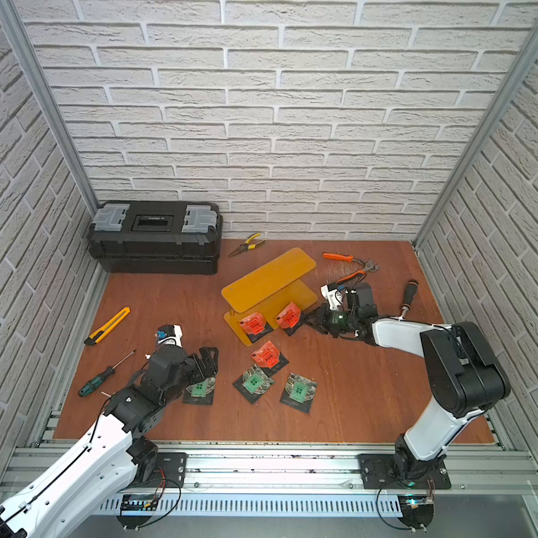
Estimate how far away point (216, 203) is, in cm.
113.6
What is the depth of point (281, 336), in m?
0.98
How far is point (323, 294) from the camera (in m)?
0.93
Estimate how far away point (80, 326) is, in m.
1.05
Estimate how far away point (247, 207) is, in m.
1.16
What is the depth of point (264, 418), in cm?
83.7
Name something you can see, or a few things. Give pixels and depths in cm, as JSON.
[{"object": "red tea bag large", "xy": [253, 325], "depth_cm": 98.8}, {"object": "red tea bag", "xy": [267, 357], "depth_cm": 93.3}, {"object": "green handled screwdriver", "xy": [93, 382], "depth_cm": 86.5}, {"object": "yellow black pliers", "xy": [247, 245], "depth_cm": 120.4}, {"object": "orange black pliers", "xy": [369, 266], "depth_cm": 114.8}, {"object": "black plastic toolbox", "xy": [125, 238], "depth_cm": 100.0}]
